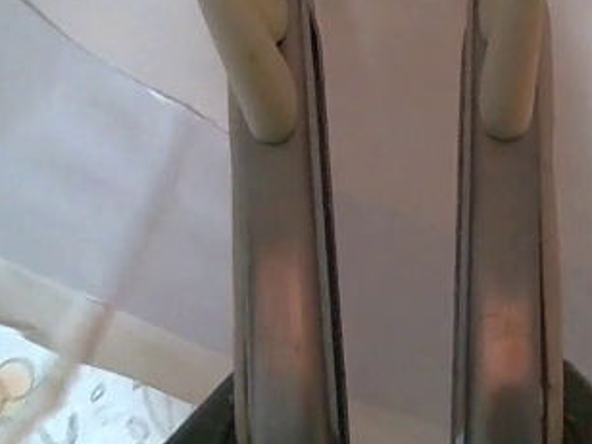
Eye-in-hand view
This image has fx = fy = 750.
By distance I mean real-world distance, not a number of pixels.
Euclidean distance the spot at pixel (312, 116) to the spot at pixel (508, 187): 0.9 in
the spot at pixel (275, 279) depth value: 3.0 in
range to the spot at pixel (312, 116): 3.2 in
